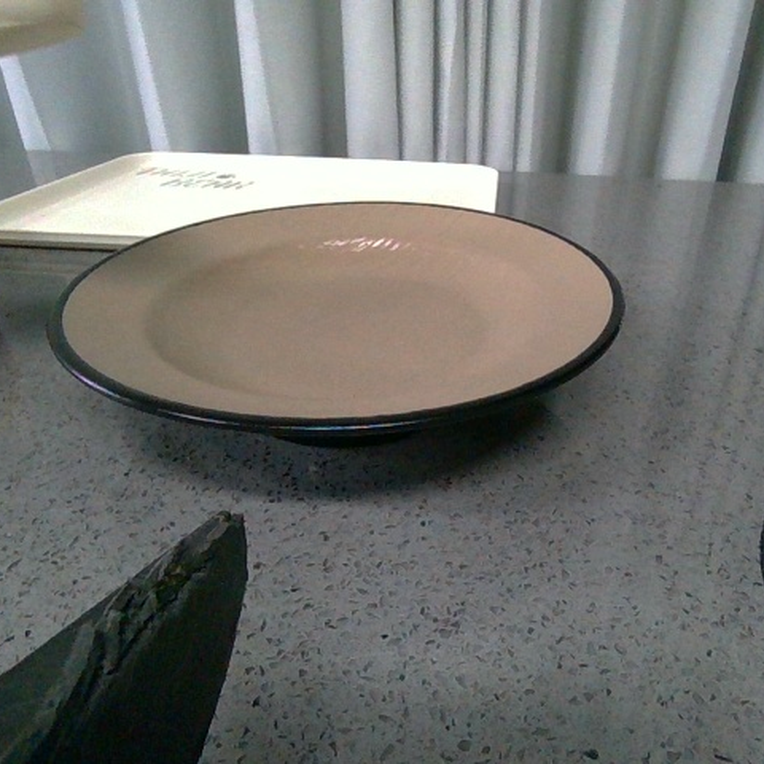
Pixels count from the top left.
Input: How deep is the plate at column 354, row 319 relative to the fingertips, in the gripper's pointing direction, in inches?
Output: about 7.8 inches
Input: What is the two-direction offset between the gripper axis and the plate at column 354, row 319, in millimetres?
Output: left: 48 millimetres / down: 50 millimetres
